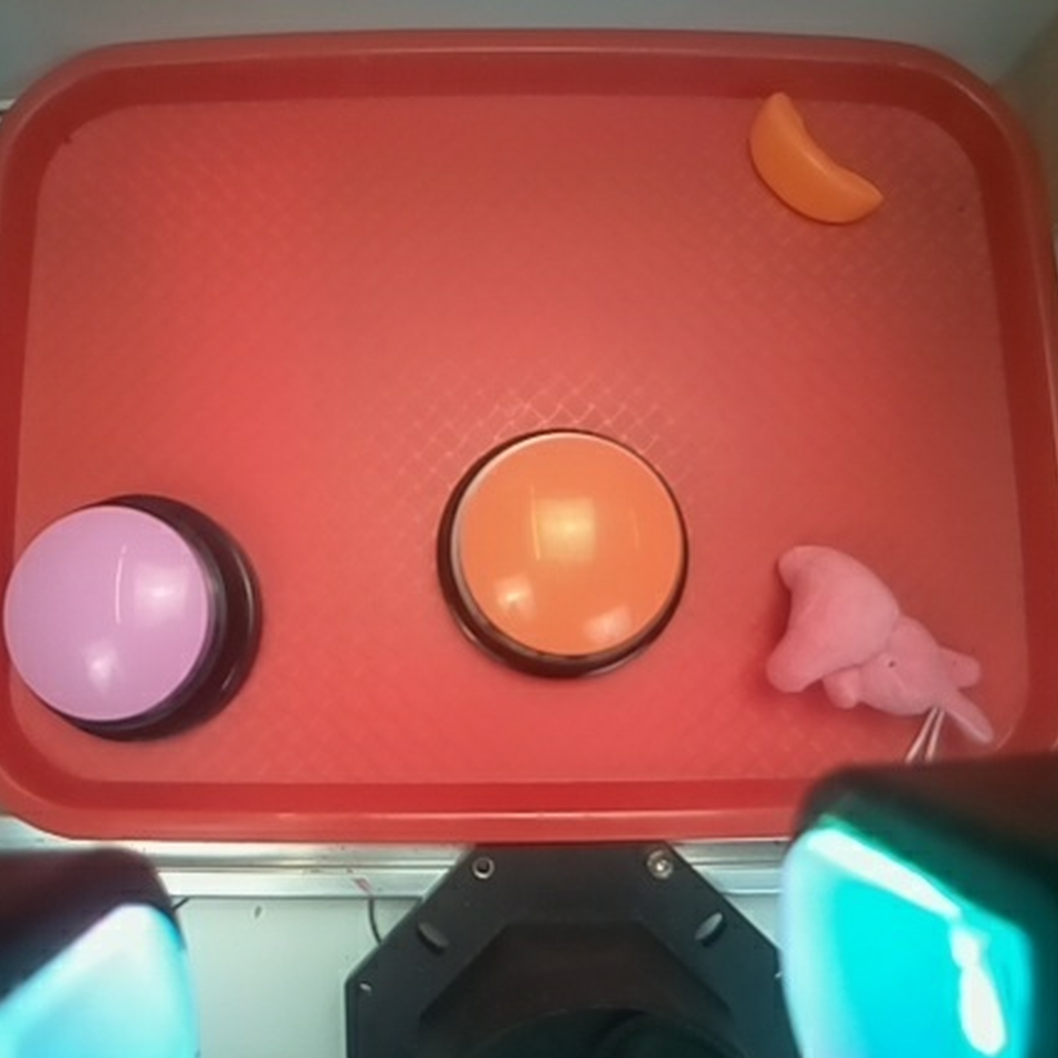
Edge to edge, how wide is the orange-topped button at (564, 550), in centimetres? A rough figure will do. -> approximately 8 cm
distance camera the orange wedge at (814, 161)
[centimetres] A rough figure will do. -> approximately 30 cm
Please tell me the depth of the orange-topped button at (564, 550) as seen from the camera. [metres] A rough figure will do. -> approximately 0.26 m
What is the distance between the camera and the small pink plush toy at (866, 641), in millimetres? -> approximately 281 mm
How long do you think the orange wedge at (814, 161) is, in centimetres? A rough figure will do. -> approximately 6 cm
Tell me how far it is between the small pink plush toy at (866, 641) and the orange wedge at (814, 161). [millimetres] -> approximately 184 mm
